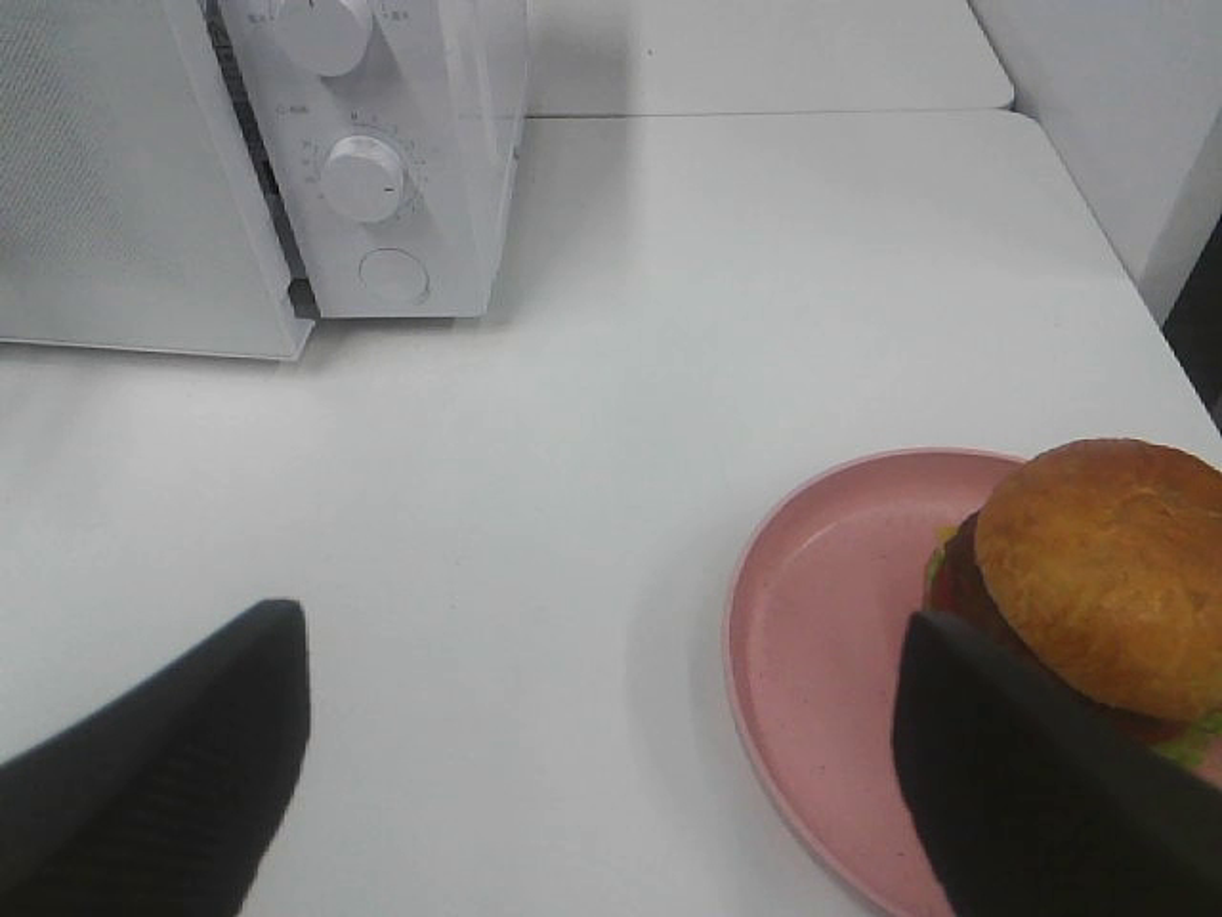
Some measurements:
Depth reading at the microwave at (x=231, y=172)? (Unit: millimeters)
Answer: Roughly 440 mm.
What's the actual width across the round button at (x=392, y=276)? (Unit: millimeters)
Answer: Somewhere near 35 mm.
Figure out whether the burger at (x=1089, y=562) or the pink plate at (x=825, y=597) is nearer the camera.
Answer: That's the burger.
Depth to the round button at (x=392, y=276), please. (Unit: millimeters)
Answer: I'd say 498 mm.
